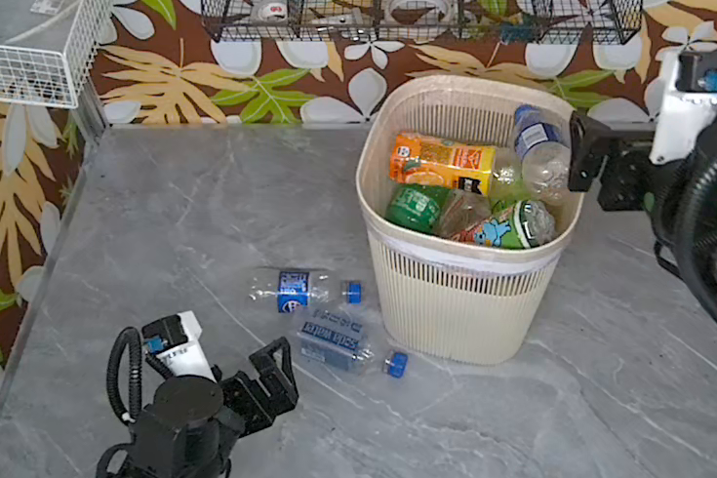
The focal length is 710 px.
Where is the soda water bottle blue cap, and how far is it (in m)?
(335, 338), 0.920 m
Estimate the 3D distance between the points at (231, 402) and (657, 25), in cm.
83.4
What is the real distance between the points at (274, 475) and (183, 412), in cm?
33.7
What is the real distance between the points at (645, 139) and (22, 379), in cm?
84.3
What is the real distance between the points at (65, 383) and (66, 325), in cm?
9.2
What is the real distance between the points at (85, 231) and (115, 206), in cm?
5.8
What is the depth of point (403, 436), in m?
0.90
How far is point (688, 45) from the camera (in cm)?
113.6
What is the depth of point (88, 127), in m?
1.23
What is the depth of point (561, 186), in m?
0.75
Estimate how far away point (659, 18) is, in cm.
108.7
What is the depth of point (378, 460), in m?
0.88
